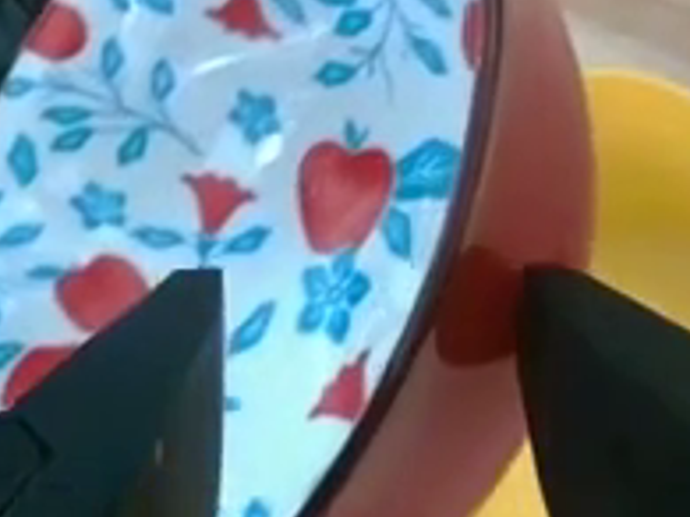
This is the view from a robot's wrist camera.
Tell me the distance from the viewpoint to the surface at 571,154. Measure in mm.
Relative to the camera, the surface at 571,154 sits at a depth of 113 mm.
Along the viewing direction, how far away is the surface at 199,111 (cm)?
The surface at 199,111 lies at roughly 18.1 cm from the camera.
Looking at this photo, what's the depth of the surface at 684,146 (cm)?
From the viewpoint of this photo, the surface at 684,146 is 21.7 cm away.
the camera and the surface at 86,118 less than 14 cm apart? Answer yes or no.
No
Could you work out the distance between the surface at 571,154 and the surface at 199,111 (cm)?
The real-world distance between the surface at 571,154 and the surface at 199,111 is approximately 8.2 cm.
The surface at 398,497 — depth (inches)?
The camera sees the surface at 398,497 at a depth of 4.2 in.
